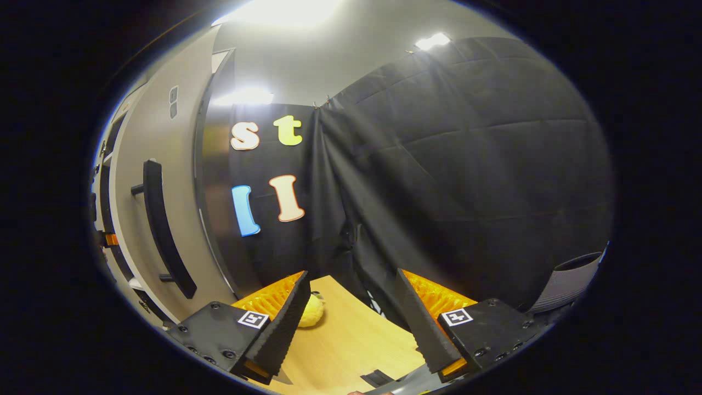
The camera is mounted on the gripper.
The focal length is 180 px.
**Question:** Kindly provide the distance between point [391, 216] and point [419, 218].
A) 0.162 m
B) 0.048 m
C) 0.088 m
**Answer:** A

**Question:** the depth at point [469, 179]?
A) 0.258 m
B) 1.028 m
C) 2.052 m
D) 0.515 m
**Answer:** D

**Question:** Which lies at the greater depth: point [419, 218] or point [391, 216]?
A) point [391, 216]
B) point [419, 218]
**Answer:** A

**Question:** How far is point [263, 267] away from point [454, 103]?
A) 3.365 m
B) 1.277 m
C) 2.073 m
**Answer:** B

